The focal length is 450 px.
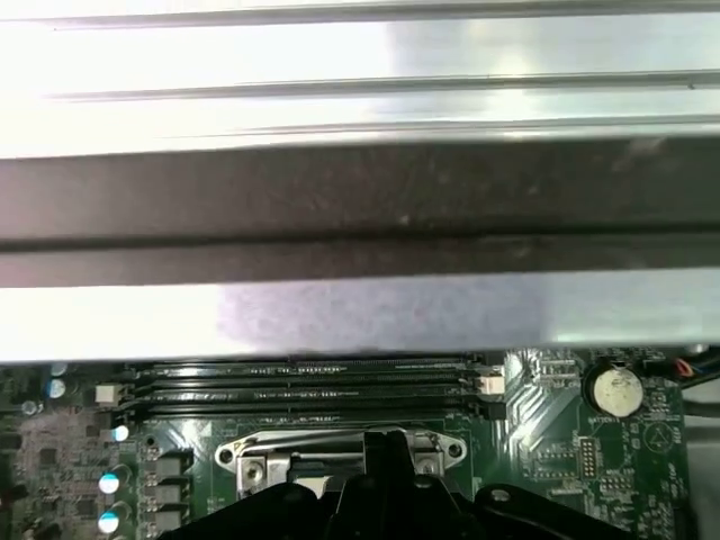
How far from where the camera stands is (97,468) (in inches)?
7.20

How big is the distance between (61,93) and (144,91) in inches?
1.63

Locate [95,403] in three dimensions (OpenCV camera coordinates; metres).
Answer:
(-0.111, 0.054, 0.185)

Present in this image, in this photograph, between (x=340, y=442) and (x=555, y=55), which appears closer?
(x=340, y=442)

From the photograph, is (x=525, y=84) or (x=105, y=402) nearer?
(x=105, y=402)

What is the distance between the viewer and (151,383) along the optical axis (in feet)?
0.599

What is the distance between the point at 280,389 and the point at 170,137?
132mm

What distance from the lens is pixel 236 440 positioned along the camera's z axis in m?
0.183

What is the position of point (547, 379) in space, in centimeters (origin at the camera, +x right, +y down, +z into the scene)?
(7.8, 4.4, 18.4)

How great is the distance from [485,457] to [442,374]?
3.9 cm

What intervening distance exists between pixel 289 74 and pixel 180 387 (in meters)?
0.154

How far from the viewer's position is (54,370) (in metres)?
0.178

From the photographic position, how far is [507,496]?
13.8 cm

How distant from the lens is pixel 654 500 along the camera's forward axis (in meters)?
0.180

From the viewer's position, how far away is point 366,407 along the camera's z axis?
182 millimetres

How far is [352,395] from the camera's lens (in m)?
0.183

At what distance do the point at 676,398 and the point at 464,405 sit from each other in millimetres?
90

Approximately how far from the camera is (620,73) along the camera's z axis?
0.213m

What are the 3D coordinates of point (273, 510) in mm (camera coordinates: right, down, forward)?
(-25, 68, 127)

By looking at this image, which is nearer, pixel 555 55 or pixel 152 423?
pixel 152 423

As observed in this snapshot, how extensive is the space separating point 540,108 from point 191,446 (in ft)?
0.722
